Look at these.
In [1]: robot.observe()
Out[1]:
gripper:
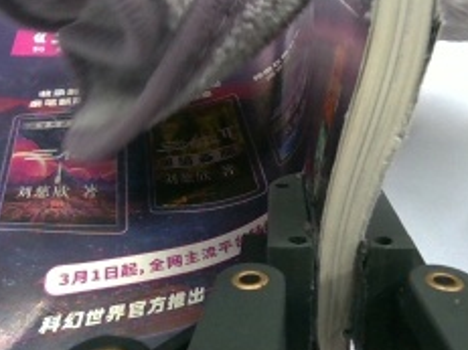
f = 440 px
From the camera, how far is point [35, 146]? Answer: Point [35, 146] has a depth from the camera of 18.0 cm.
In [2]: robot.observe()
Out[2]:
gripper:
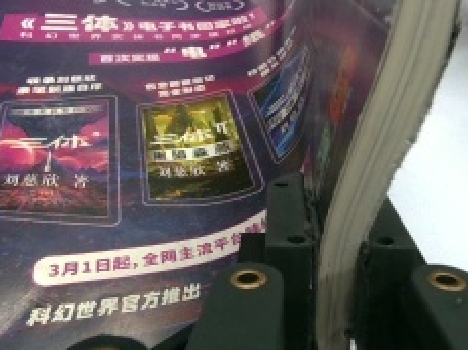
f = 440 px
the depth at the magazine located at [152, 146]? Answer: The camera sees the magazine located at [152, 146] at a depth of 17.7 cm.
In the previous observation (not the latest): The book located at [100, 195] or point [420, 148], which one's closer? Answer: Measured from the camera, the closer of point [420, 148] and the book located at [100, 195] is the book located at [100, 195].
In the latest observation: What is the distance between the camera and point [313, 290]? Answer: From the lens, point [313, 290] is about 7.8 cm away.
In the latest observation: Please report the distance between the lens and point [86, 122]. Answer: Point [86, 122] sits 18.3 cm from the camera.
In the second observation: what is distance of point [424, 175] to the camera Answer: The z-distance from the camera to point [424, 175] is 18.1 cm.
